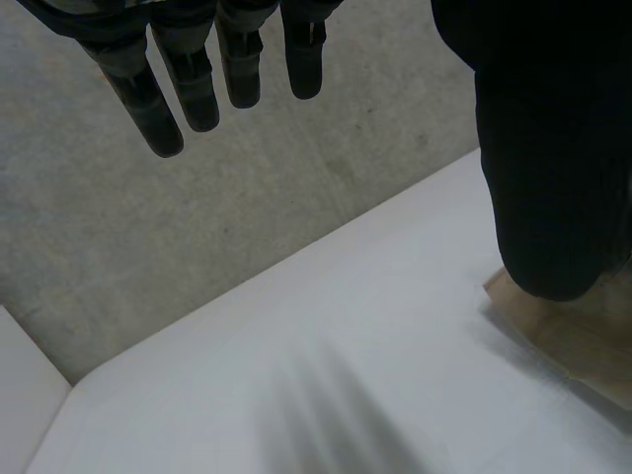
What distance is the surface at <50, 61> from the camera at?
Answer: About 568 millimetres.
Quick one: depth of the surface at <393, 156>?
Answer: About 765 millimetres.
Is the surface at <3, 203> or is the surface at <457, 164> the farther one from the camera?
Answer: The surface at <457, 164>.
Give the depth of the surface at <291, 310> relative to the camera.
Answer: About 527 millimetres.
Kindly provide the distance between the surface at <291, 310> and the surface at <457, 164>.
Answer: About 466 millimetres.
